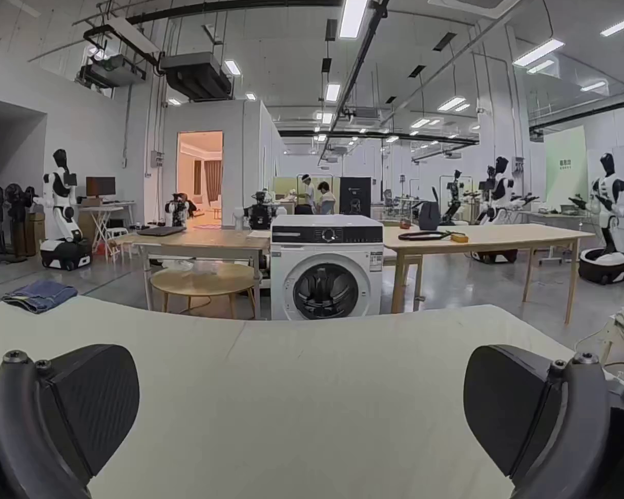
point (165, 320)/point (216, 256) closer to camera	Point (165, 320).
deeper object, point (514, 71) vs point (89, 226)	Point (514, 71).
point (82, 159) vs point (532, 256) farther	Point (82, 159).
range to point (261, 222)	2.9 m.
